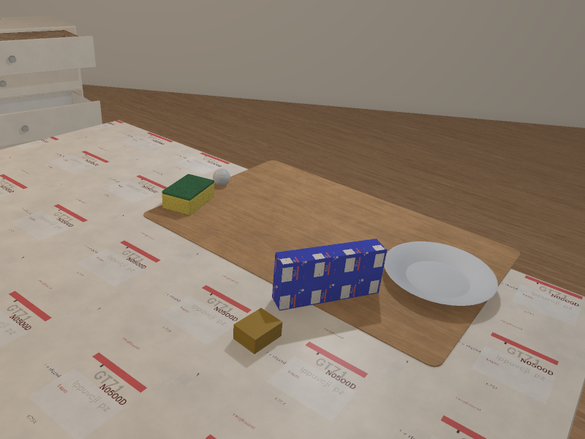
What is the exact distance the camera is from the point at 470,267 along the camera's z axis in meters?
0.944

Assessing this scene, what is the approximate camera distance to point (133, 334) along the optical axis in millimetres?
740

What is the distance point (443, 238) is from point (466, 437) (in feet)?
1.613

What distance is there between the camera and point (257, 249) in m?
0.961

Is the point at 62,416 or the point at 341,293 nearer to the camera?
the point at 62,416

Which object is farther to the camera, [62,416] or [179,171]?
[179,171]

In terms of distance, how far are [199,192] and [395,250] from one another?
0.412m

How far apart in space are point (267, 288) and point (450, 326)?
11.72 inches

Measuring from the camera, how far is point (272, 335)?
2.437ft

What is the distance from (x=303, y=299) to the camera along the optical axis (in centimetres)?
81.6

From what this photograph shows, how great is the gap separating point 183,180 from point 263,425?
0.618m

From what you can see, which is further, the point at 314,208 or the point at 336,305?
the point at 314,208

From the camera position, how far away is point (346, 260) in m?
0.809

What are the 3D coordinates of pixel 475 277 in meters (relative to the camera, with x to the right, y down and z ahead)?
(0.326, 0.103, 0.920)

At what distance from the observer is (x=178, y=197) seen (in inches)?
41.00

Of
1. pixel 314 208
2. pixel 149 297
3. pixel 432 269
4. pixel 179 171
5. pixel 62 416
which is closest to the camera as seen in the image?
pixel 62 416

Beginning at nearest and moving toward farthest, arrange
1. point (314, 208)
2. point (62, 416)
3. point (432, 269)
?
point (62, 416) → point (432, 269) → point (314, 208)

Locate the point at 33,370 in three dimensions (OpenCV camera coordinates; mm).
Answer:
(-335, 195, 668)

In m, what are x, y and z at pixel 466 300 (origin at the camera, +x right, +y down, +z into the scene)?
(0.287, 0.133, 0.852)

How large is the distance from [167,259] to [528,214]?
7.374 feet

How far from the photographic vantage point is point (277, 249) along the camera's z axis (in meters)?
0.968

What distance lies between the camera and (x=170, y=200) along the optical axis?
1053 mm

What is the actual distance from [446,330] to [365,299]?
13.4 cm
